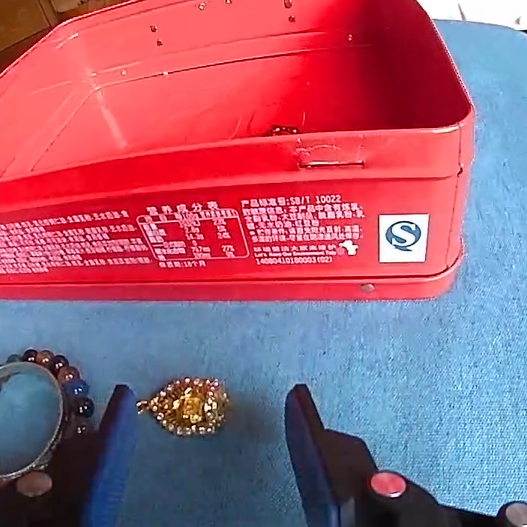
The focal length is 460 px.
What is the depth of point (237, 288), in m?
0.165
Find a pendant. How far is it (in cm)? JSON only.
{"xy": [188, 408], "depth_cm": 14.0}
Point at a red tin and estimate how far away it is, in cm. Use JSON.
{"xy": [196, 238], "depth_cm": 14.9}
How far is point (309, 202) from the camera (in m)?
0.128
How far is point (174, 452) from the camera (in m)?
0.138
